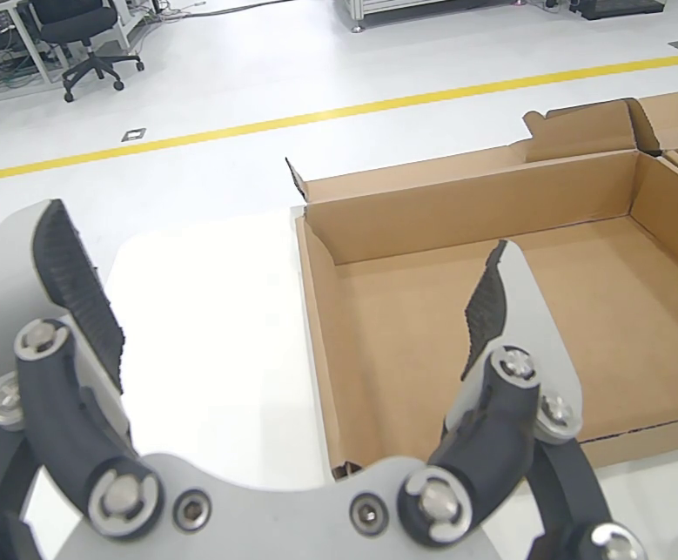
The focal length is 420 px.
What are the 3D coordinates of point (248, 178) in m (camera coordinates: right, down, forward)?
(-0.386, -0.431, 1.732)

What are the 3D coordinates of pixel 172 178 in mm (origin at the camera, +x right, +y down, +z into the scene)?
(-754, -458, 1782)

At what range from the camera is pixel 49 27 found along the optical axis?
2.182 meters

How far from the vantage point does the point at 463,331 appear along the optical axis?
0.353 m

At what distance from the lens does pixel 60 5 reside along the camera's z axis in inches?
88.10

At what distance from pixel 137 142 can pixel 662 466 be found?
2.303 m

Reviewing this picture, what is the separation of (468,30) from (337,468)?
299.6 centimetres

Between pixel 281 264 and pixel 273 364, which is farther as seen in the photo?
pixel 281 264

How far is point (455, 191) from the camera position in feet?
1.280

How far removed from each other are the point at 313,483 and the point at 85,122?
8.861 ft

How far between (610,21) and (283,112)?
6.982ft

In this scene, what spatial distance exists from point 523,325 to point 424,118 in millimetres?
2009

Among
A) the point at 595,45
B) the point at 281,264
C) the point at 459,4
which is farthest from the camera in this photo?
the point at 459,4

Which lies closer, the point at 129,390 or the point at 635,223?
the point at 129,390

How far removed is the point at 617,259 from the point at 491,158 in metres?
0.276

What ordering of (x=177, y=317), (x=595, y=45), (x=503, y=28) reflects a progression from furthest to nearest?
(x=503, y=28) → (x=595, y=45) → (x=177, y=317)

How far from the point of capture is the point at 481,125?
73.63 inches

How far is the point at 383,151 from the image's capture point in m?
1.796

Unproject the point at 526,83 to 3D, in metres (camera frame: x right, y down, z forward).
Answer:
(0.948, -0.983, 2.089)

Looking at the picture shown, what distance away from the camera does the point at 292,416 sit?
1.081ft

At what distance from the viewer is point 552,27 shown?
2497 millimetres

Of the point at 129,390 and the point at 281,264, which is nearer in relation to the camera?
the point at 129,390

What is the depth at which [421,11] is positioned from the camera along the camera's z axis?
282.1 cm
